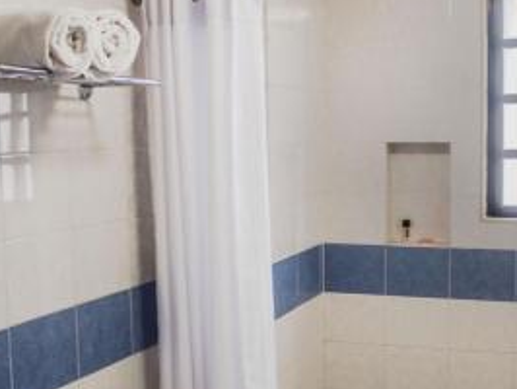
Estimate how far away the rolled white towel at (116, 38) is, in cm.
210.9
